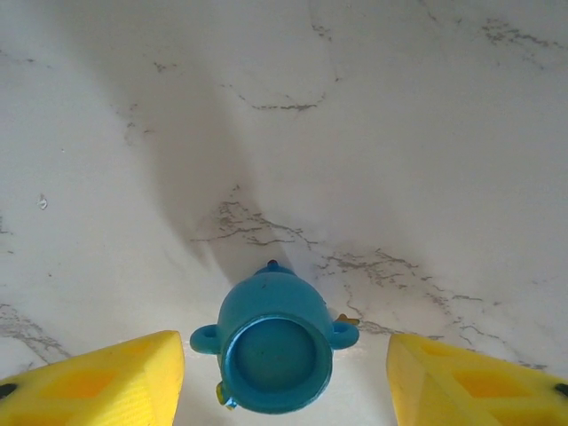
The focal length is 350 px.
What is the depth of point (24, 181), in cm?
10.7
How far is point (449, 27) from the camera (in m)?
0.101
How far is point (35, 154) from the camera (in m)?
0.106
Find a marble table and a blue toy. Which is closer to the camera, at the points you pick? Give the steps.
Marble table: at (399, 133), depth ≈ 10.7 cm
Blue toy: at (276, 331), depth ≈ 7.4 cm
Compare the depths: 7.4 < 10.7
Answer: blue toy
